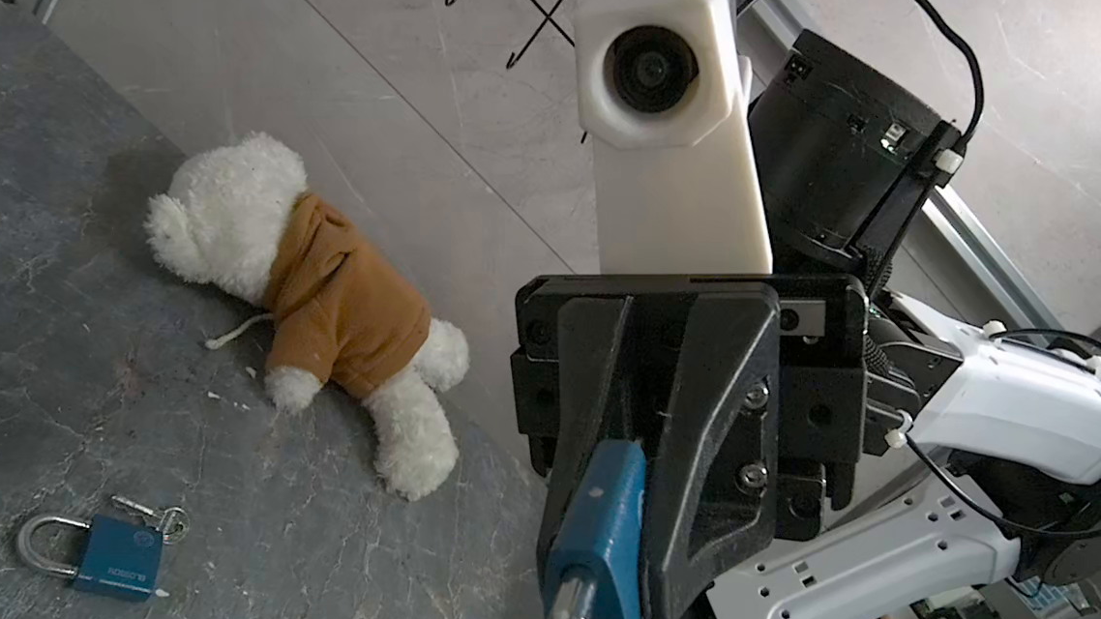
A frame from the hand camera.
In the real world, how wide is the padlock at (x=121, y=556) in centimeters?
4 cm.
